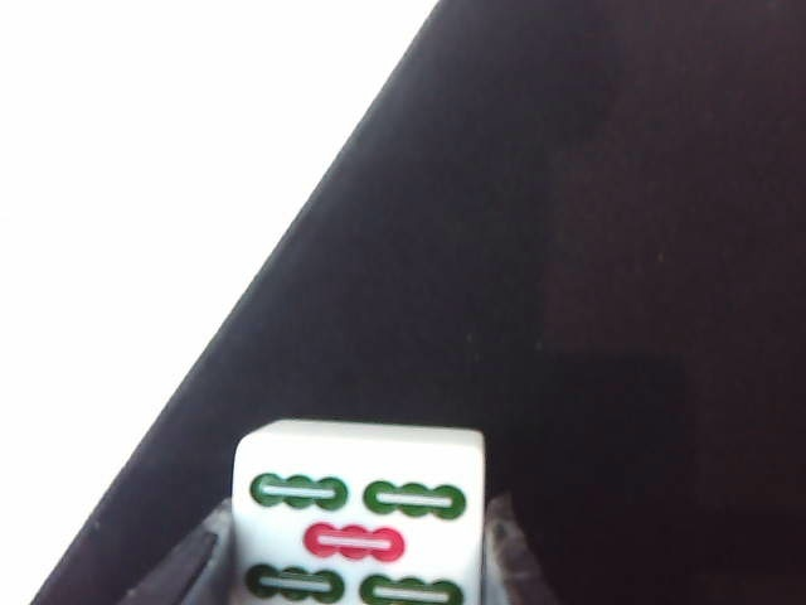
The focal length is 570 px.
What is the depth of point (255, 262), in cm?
12.5
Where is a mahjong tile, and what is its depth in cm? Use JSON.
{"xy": [357, 513], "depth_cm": 9.6}
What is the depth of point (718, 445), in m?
0.115
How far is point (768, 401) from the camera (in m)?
0.114
